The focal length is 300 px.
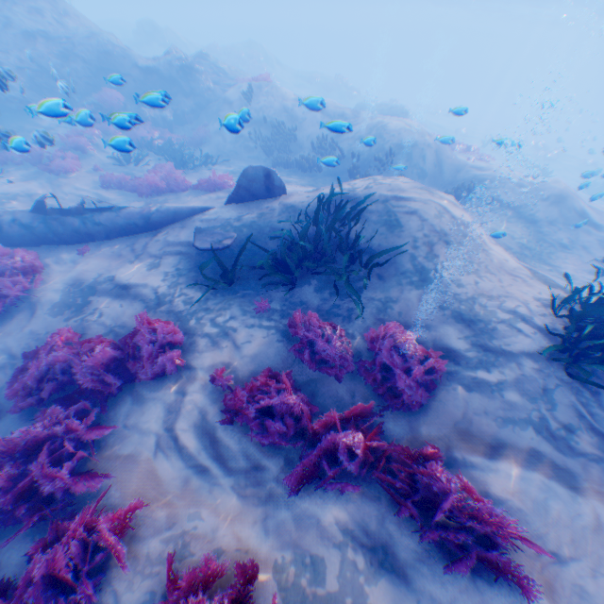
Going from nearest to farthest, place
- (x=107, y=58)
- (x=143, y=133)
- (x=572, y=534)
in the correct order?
1. (x=572, y=534)
2. (x=143, y=133)
3. (x=107, y=58)

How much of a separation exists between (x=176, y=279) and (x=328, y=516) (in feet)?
17.6

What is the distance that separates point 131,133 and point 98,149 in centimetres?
198

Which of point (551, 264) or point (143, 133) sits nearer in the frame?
point (551, 264)

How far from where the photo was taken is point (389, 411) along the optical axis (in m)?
4.70

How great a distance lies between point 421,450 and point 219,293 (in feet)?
15.0

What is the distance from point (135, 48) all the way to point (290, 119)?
27.2m

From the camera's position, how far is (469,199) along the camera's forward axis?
1156cm

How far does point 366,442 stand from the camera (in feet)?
13.6

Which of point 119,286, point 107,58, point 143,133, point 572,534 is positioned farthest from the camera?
point 107,58

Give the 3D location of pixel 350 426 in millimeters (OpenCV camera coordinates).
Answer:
(709, 1811, 4406)

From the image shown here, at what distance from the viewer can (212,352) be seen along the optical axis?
17.4ft

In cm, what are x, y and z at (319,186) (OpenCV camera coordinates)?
(74, -490, 1281)

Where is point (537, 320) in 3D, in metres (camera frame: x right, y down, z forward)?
(4.28, 0.33, 5.49)

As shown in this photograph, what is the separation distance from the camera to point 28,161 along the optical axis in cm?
1280

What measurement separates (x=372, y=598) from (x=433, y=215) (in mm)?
6565

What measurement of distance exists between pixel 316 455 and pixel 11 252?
941 centimetres

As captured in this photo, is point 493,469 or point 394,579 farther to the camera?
point 493,469

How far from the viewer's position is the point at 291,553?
3311 millimetres

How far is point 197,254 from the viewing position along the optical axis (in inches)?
287

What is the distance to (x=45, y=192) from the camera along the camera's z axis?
1162 centimetres

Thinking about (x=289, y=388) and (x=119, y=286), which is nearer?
(x=289, y=388)

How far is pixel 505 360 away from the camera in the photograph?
496 cm
